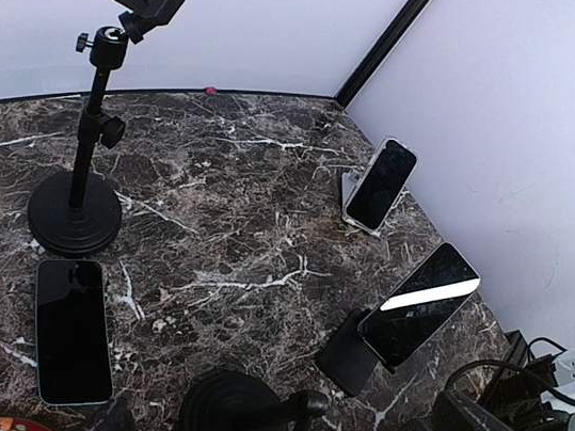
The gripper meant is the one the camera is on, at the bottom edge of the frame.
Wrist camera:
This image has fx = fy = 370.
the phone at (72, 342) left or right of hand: Left.
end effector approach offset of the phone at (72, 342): 158 millimeters.
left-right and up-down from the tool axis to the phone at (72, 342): 195 millimeters left, then 130 millimeters down.
